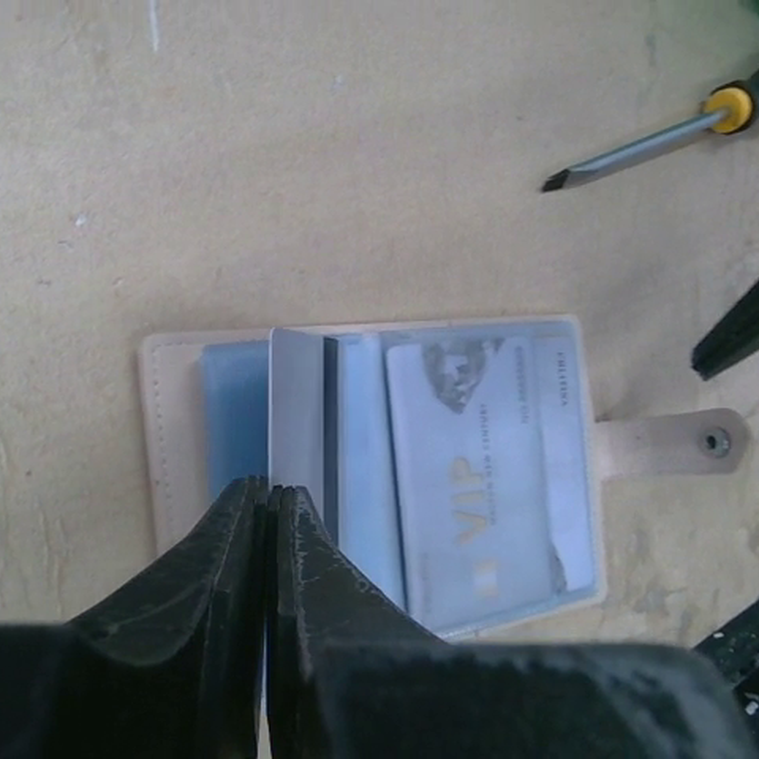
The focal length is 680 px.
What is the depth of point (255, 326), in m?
0.195
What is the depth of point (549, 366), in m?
0.228
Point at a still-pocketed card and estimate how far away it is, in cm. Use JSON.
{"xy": [479, 554], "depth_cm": 21.2}
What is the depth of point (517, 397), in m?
0.221
